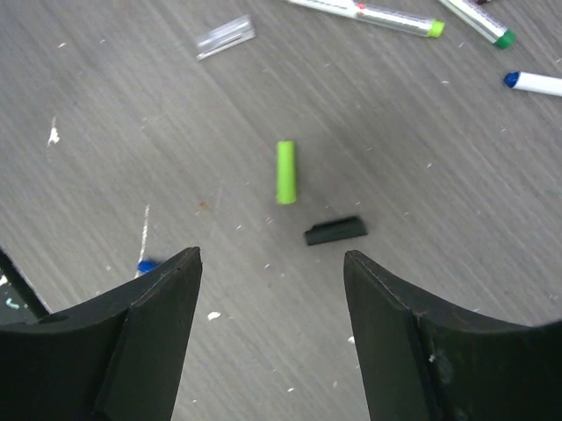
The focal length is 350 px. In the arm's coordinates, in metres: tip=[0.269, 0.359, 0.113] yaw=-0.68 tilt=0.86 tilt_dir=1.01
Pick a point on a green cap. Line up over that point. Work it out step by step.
Green cap: pixel (506, 39)
Spot straight below the gripper: (292, 236)
Offset right in the image ≈ 0.132 m
Offset up in the image ≈ 0.123 m
Image right, in the arm's axes = (cos(yaw), sin(yaw)) = (cos(-0.68), sin(-0.68)) = (0.778, -0.629)
Image up, in the arm's axes = (-sin(yaw), cos(yaw)) = (0.629, 0.778)
Move = offset right * image right + offset up * image up = 0.132 * (0.778, -0.629) + 0.123 * (0.629, 0.778) = (0.180, 0.013) m
Target = tip + move = (0.269, 0.359) + (0.180, 0.013) = (0.449, 0.372) m
Length of the move = sqrt(0.180^2 + 0.013^2) = 0.180 m
Lined up to begin with (within 0.02 m)? 0.180 >= 0.02, so no
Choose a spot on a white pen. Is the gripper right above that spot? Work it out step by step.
White pen: pixel (522, 81)
Spot straight below the gripper: (292, 236)
Offset right in the image ≈ 0.142 m
Offset up in the image ≈ 0.097 m
Image right, in the arm's axes = (cos(yaw), sin(yaw)) = (cos(-0.68), sin(-0.68)) = (0.778, -0.629)
Image up, in the arm's axes = (-sin(yaw), cos(yaw)) = (0.629, 0.778)
Move = offset right * image right + offset up * image up = 0.142 * (0.778, -0.629) + 0.097 * (0.629, 0.778) = (0.171, -0.014) m
Target = tip + move = (0.269, 0.359) + (0.171, -0.014) = (0.440, 0.345) m
Length of the move = sqrt(0.171^2 + (-0.014)^2) = 0.172 m
Lined up (within 0.02 m)? 0.172 >= 0.02, so no
